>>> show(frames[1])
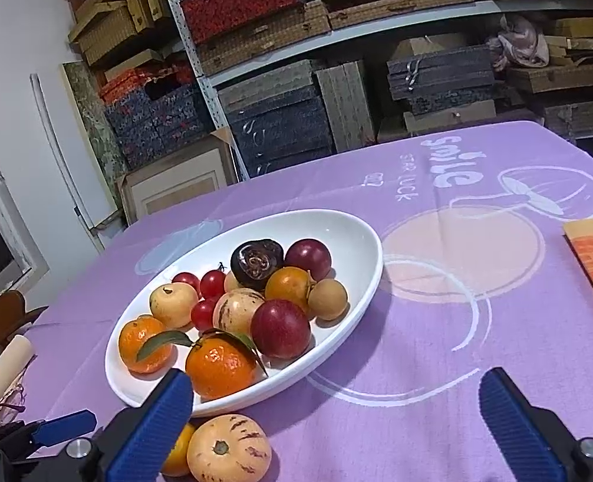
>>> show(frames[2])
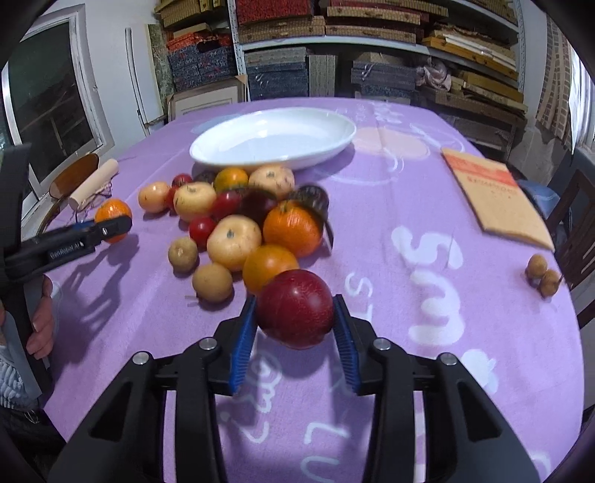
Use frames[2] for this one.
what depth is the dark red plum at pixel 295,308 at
10 cm
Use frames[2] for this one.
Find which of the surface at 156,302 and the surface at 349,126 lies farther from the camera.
The surface at 349,126
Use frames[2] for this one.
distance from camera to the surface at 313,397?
11 cm
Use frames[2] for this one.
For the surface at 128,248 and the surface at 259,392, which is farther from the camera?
The surface at 128,248
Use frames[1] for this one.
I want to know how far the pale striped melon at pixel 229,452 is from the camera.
16 cm
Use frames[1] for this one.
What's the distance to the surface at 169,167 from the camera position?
149 cm
